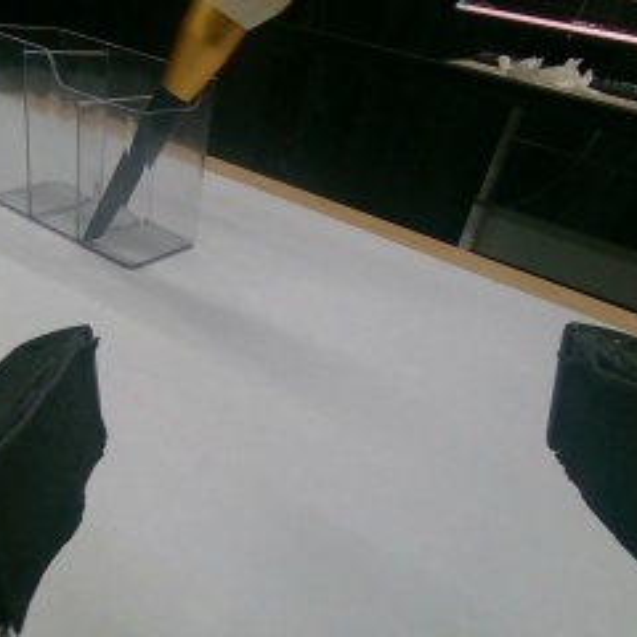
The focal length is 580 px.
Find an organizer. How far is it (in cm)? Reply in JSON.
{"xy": [46, 72], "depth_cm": 29.6}
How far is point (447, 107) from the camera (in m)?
1.649
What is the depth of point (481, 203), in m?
1.644
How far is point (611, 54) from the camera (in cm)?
137.2
